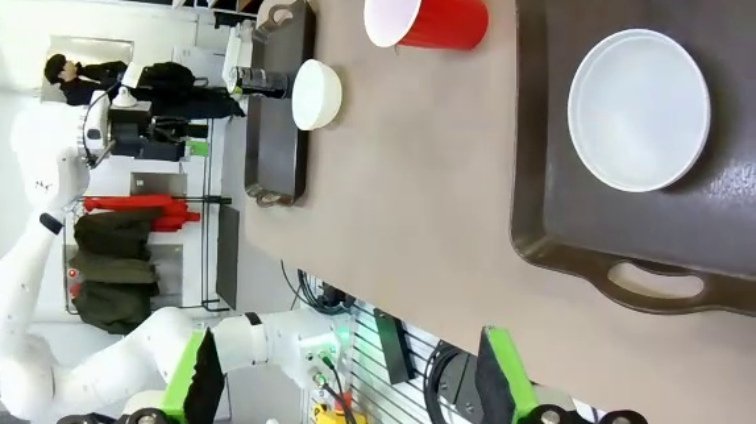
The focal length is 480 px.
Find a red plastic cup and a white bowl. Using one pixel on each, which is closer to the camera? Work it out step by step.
Red plastic cup: pixel (415, 8), depth ≈ 42.0 cm
White bowl: pixel (318, 91), depth ≈ 70.9 cm
Comparison: 42.0 < 70.9
Answer: red plastic cup
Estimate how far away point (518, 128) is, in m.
0.407
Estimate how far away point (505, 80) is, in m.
0.456
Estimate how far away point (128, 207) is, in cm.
381.6
